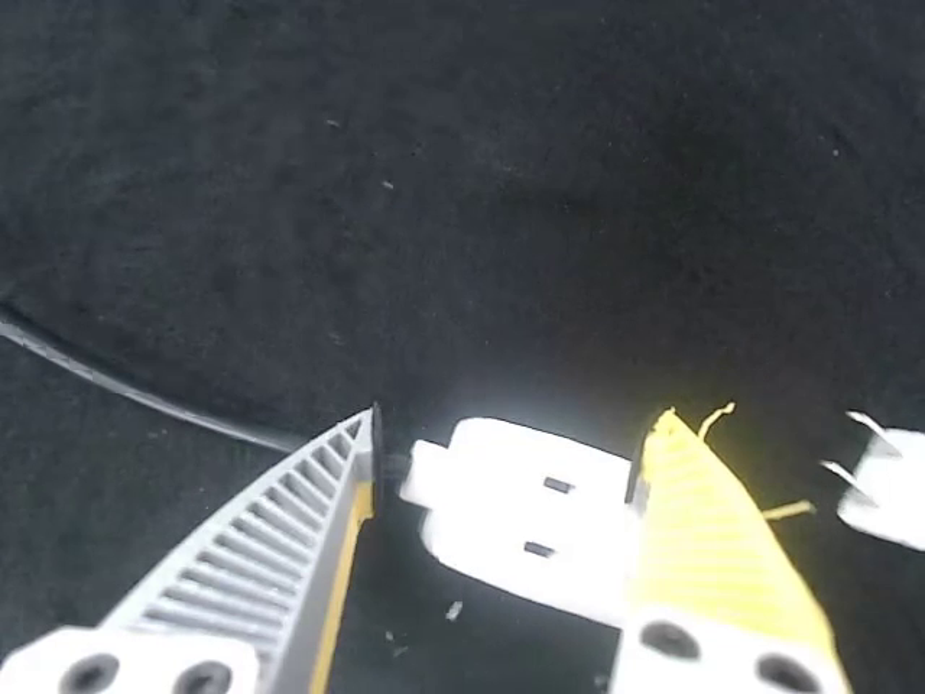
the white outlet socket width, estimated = 3.1 cm
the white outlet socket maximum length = 4.3 cm
